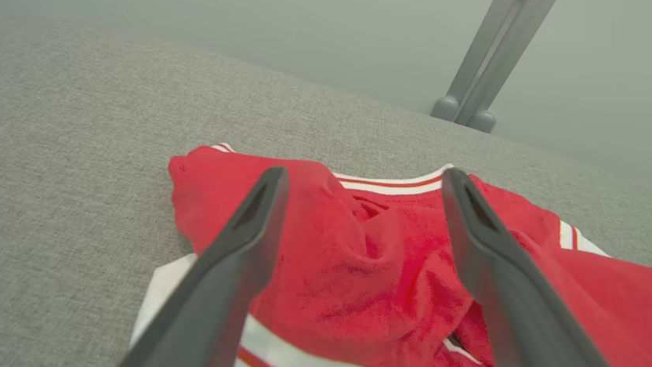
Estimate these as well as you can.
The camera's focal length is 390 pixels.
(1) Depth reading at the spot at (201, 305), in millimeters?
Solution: Approximately 69 millimetres
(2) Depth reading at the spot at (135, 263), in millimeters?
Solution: Approximately 181 millimetres
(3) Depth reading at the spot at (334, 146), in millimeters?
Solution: Approximately 269 millimetres
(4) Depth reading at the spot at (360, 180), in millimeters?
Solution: Approximately 247 millimetres
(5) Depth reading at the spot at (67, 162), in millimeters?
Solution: Approximately 213 millimetres
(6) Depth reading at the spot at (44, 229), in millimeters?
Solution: Approximately 184 millimetres
